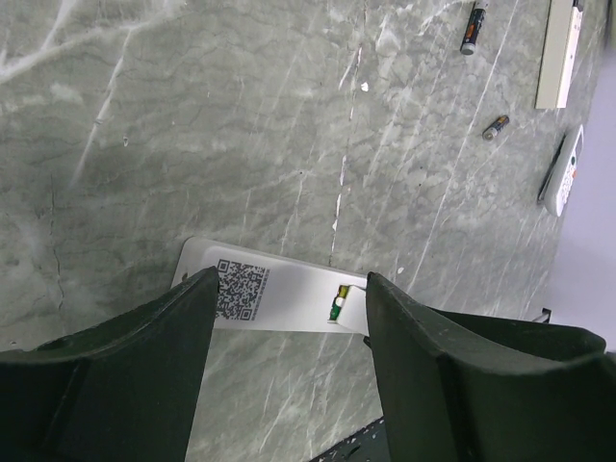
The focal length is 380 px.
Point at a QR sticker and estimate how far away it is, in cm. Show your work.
Pixel: (243, 281)
Edges: (233, 320), (244, 263)
Size in pixels = sqrt((244 - 233)^2 + (320 - 263)^2) = 58 px
Actual size ≈ 2.8 cm
Depth = focal length * actual size / size in pixels = 380 * 2.8 / 58 = 18.3 cm
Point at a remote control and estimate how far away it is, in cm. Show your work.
Pixel: (554, 192)
Edges: (553, 164), (575, 173)
Size in pixels = sqrt((575 - 553)^2 + (173 - 164)^2) = 24 px
Actual size ≈ 3.3 cm
Depth = focal length * actual size / size in pixels = 380 * 3.3 / 24 = 52.2 cm
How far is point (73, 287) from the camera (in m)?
0.138
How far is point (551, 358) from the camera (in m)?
0.159
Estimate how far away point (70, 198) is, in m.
0.131
